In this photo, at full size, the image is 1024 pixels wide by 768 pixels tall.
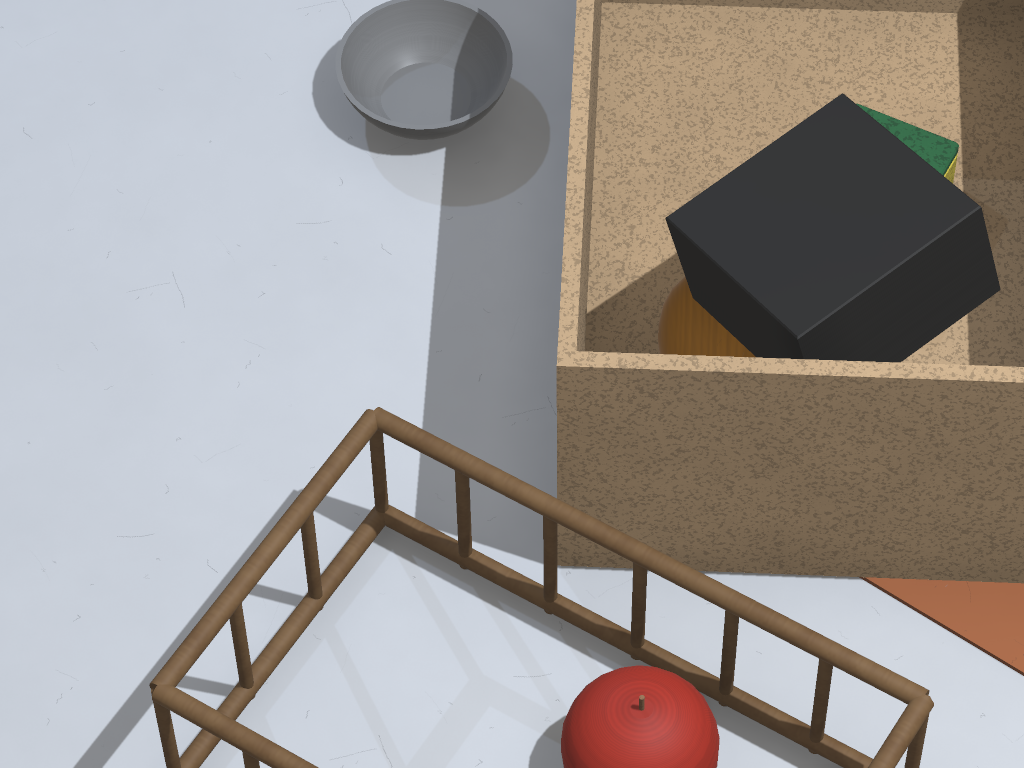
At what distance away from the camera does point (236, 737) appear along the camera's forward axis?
57.34 inches

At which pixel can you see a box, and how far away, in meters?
[835, 245], 1.533 meters

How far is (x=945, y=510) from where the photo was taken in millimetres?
1557

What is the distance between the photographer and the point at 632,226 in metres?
1.735

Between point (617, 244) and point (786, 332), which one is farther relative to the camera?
point (617, 244)

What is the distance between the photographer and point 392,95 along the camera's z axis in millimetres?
1792

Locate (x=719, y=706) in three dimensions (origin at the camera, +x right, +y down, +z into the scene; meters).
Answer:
(0.100, 0.156, 1.572)

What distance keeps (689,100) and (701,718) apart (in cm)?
41.9

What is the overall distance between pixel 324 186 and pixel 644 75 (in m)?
0.189

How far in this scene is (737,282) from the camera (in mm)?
1536

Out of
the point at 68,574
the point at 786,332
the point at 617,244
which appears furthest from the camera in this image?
the point at 617,244

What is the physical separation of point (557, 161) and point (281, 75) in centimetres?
16.5

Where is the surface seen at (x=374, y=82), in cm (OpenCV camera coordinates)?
(-7.6, -16.6, 179.3)

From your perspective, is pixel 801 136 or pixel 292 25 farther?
pixel 292 25

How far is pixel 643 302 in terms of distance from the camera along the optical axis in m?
1.705

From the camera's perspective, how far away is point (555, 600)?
5.228ft

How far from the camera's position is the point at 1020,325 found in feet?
5.557

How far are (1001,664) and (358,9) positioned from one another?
537mm
